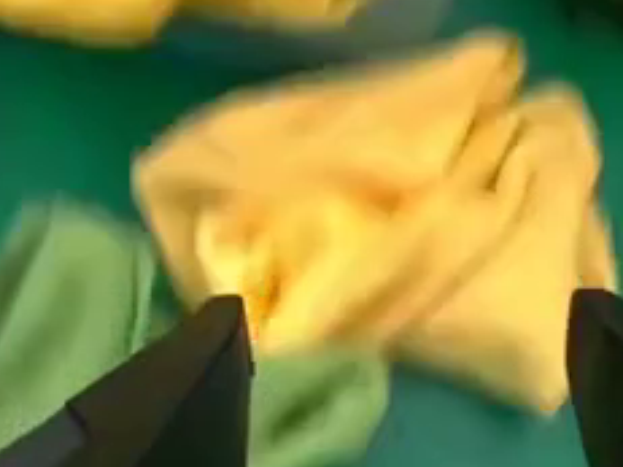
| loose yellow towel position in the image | (378, 214) |
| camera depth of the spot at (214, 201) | 359 mm |
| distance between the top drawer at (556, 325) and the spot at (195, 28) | not in view |
